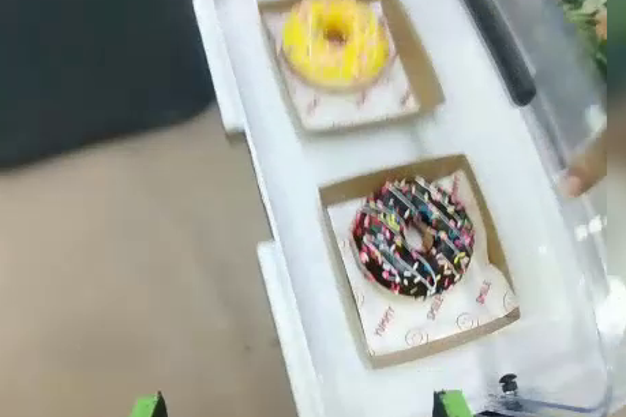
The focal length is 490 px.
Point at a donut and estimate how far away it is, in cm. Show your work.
Position in the image: (423, 271)
Endpoints: (361, 208), (466, 268)
Size in the image = sqrt((466 - 361)^2 + (268 - 208)^2) = 121 px
Physical size: about 9.1 cm
Depth = focal length * physical size / size in the image = 490 * 9.1 / 121 = 36.9 cm
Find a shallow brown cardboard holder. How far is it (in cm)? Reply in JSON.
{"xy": [433, 169], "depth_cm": 37.8}
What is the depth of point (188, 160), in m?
0.399
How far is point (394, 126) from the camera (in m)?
0.411
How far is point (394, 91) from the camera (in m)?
0.414
